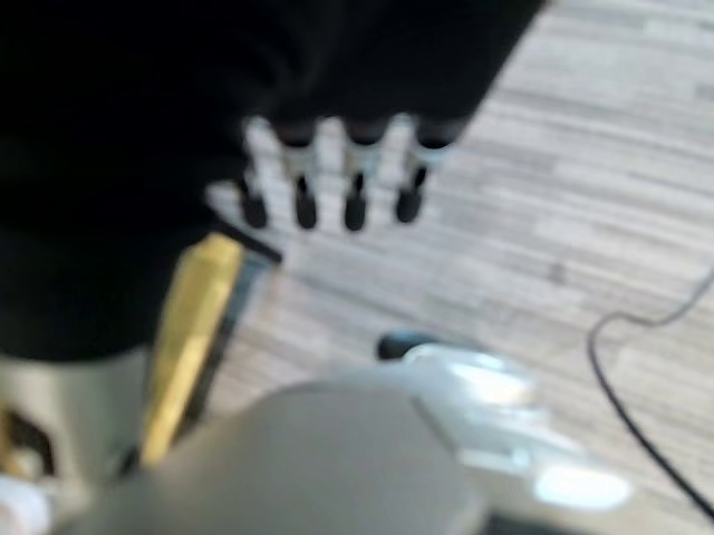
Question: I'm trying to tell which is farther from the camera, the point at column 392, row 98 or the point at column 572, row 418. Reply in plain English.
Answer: Given the point at column 392, row 98 and the point at column 572, row 418, the farther one from the lens is the point at column 572, row 418.

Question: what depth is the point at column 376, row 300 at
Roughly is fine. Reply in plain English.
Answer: The estimated depth of the point at column 376, row 300 from the camera is 586 mm.

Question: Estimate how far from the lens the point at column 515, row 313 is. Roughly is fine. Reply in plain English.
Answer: Seen from the camera, the point at column 515, row 313 lies at a depth of 543 mm.

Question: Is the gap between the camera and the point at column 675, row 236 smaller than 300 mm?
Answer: No

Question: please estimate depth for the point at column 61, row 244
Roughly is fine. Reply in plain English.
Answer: From the viewpoint of this photo, the point at column 61, row 244 is 78 mm away.

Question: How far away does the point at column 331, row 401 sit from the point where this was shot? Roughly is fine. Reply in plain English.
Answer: The camera is separated from the point at column 331, row 401 by 156 mm.

